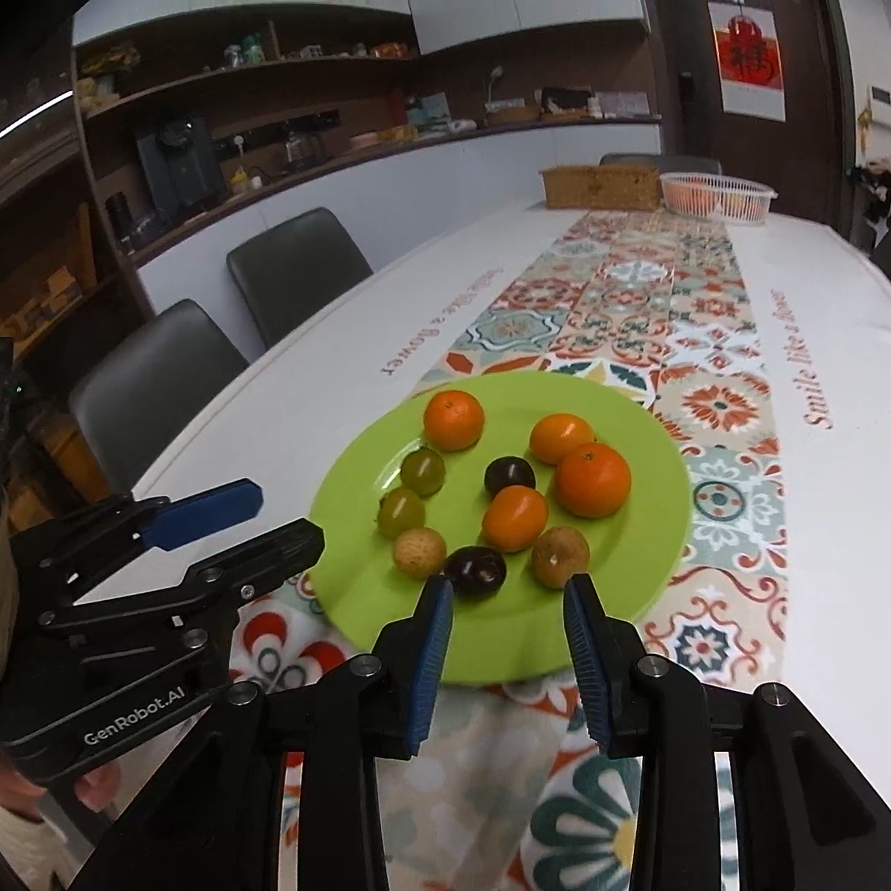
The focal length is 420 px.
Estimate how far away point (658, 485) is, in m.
0.21
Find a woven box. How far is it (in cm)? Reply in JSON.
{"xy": [613, 187], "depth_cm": 73.7}
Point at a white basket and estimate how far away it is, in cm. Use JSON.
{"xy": [705, 196], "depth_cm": 65.7}
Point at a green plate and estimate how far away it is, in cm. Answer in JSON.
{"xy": [507, 635], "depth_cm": 17.5}
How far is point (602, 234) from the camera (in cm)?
62.6
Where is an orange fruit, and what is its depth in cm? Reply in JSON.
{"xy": [595, 474], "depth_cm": 20.6}
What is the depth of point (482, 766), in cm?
14.6
